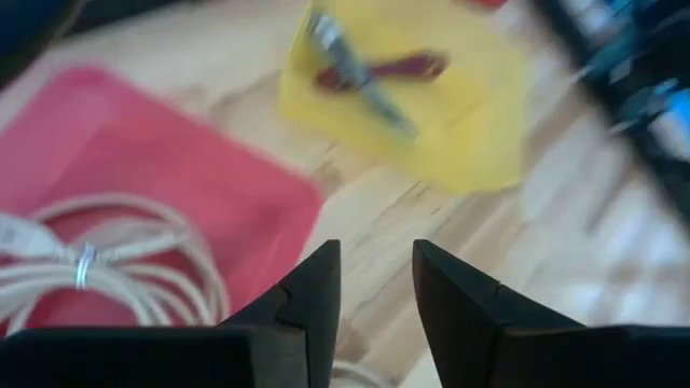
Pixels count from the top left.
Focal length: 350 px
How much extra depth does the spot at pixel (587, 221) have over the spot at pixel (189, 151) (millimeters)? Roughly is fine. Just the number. 189
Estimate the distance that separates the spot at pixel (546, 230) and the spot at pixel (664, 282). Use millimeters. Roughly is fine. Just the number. 248
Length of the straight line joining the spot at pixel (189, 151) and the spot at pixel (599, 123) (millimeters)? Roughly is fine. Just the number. 604
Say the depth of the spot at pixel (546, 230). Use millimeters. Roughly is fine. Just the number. 442
